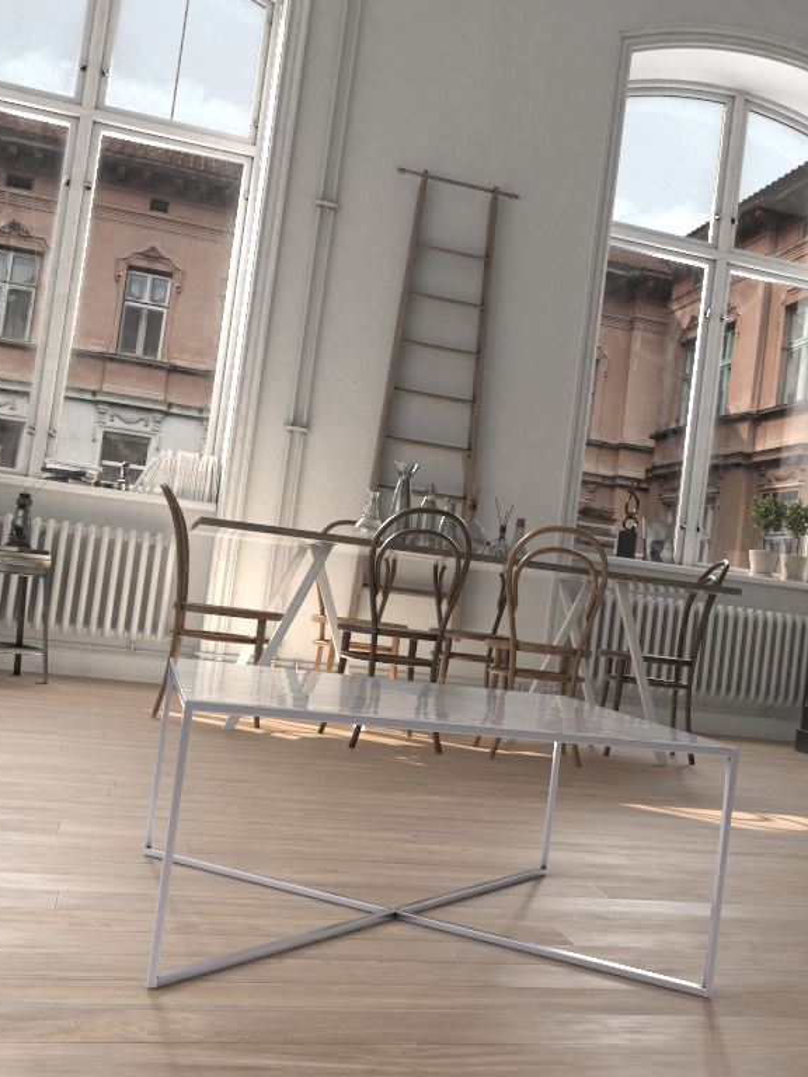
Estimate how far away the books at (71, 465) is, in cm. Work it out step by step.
Endpoints: (43, 464), (101, 467)
Real size ≈ 29.2 cm
Size in the image = √((101 − 43)² + (467 − 464)²) = 58 px
Focal length ≈ 1240 px
Depth = focal length × real size ÷ size in the image = 1240 × 29.2 ÷ 58 = 624.3 cm
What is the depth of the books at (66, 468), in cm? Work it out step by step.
Endpoints: (42, 466), (98, 470)
Real size ≈ 28.0 cm
Size in the image = √((98 − 42)² + (470 − 466)²) = 56 px
Depth = focal length × real size ÷ size in the image = 1240 × 28.0 ÷ 56 = 620.0 cm
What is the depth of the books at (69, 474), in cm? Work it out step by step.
Endpoints: (41, 472), (97, 476)
Real size ≈ 28.1 cm
Size in the image = √((97 − 41)² + (476 − 472)²) = 56 px
Depth = focal length × real size ÷ size in the image = 1240 × 28.1 ÷ 56 = 622.2 cm
